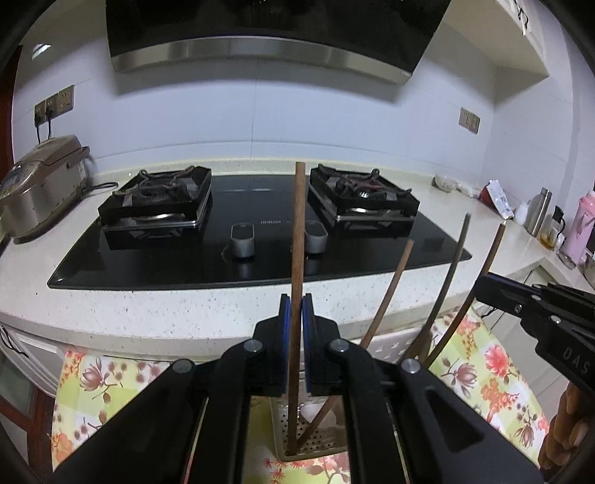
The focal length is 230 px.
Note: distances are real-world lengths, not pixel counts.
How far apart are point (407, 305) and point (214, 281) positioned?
0.251 meters

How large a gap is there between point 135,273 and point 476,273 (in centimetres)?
58.1

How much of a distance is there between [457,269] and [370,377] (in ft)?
1.304

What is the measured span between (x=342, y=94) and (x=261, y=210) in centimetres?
51.7

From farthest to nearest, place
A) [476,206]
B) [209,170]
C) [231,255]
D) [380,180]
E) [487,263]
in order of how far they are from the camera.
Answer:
1. [476,206]
2. [380,180]
3. [209,170]
4. [231,255]
5. [487,263]

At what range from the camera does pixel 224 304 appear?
248 millimetres

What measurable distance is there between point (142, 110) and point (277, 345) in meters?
0.785

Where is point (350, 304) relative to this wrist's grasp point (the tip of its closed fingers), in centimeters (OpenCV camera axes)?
(6.5, 3.8, 13.6)

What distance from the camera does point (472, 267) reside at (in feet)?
1.177

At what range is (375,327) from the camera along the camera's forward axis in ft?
0.515

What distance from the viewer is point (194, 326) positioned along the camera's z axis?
21.6cm

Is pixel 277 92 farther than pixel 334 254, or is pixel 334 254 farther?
pixel 277 92

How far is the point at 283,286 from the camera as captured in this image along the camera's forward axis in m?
0.284

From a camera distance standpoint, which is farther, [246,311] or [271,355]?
[246,311]

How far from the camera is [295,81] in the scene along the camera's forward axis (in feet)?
1.902

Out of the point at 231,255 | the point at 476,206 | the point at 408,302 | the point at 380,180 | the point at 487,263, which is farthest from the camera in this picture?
the point at 476,206

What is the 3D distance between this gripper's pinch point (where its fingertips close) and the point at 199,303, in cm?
16.2

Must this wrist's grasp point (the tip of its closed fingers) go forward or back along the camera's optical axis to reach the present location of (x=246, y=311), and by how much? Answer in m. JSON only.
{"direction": "forward", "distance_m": 0.113}

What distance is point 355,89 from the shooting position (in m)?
0.625

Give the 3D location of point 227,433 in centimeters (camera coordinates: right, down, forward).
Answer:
(-1.8, 4.8, 4.2)

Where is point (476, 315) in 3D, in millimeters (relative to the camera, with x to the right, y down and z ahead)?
(402, 156, 377)

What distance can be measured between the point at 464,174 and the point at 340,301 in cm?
113.7

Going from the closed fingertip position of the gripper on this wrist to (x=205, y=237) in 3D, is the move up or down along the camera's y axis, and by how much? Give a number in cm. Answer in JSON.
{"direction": "up", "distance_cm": 4.7}

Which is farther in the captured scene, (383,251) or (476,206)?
(476,206)

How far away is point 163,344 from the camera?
7.85 inches

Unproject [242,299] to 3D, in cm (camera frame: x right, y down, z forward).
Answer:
(-6.4, 6.3, 25.9)

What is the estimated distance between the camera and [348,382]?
62 millimetres
